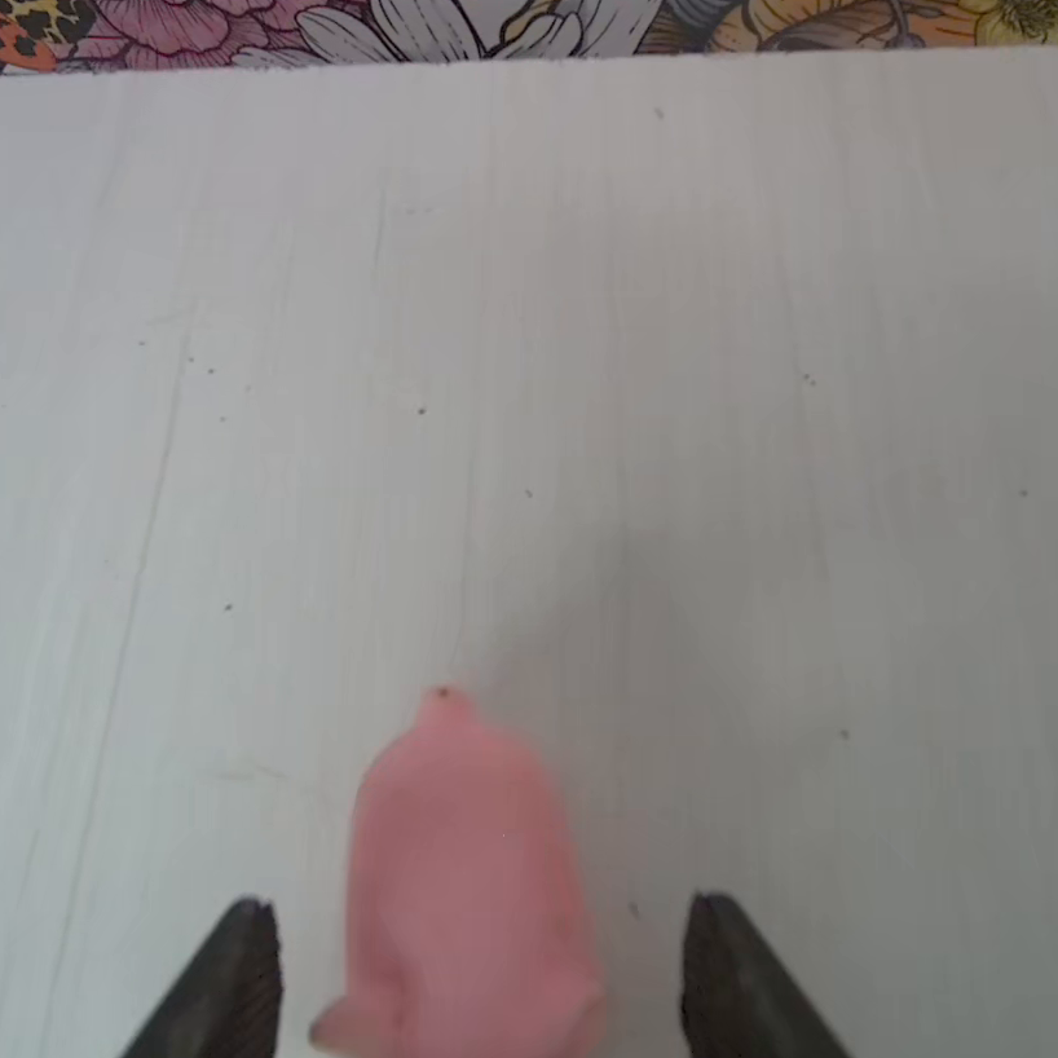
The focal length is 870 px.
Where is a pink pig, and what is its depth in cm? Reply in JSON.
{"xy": [464, 1015], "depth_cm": 9.4}
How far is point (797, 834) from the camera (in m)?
0.122
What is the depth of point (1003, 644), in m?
0.131
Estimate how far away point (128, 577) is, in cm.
14.6
